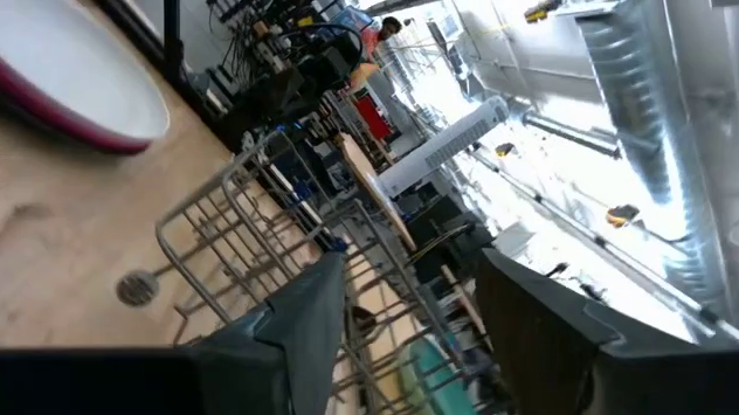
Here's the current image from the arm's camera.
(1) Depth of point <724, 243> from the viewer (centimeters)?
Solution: around 330.8 centimeters
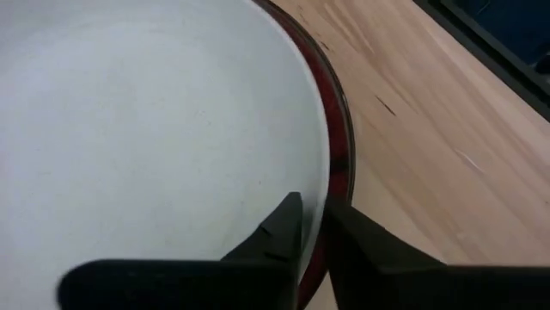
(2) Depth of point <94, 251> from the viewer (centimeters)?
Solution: around 13.6 centimeters
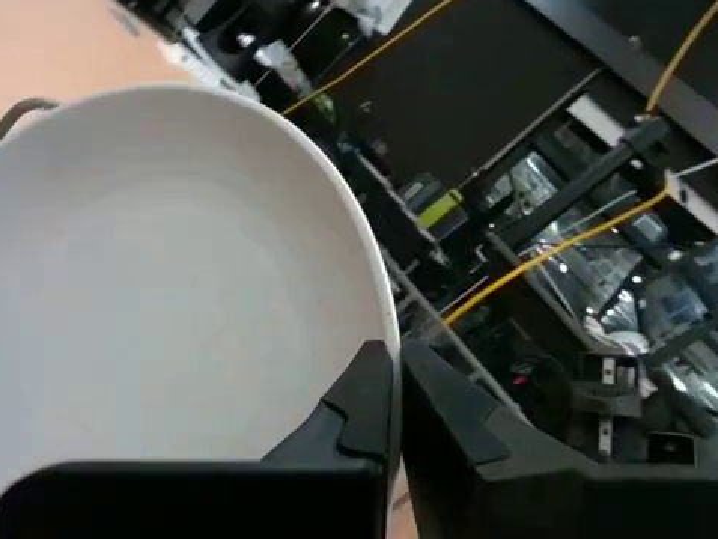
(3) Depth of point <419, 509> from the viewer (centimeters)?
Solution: around 8.2 centimeters
